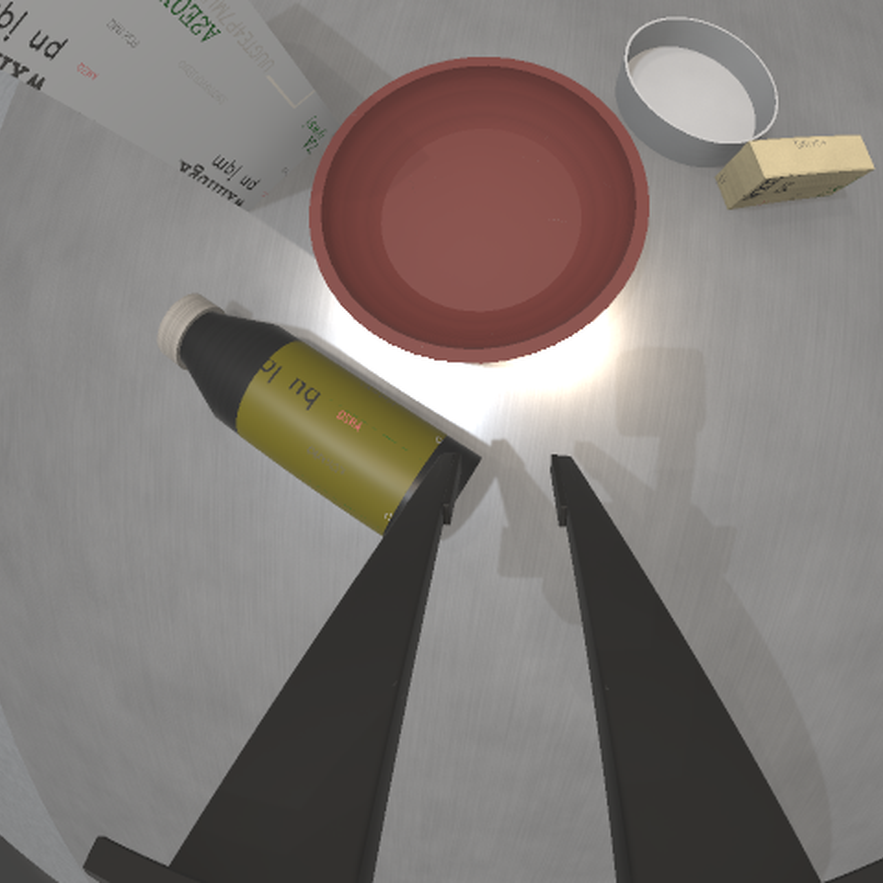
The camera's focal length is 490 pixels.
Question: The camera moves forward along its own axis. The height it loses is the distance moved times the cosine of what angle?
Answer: 11°

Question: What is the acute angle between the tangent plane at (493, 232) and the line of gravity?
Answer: 90°

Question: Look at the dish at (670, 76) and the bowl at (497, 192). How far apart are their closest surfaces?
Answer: 0.7 inches

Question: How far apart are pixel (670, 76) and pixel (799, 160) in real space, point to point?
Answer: 3.0 inches

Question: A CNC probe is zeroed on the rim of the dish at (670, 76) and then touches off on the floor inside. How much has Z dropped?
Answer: 0.9 inches

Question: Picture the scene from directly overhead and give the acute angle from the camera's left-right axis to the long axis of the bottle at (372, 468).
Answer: 32°

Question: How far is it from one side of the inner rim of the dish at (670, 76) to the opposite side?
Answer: 2.6 inches

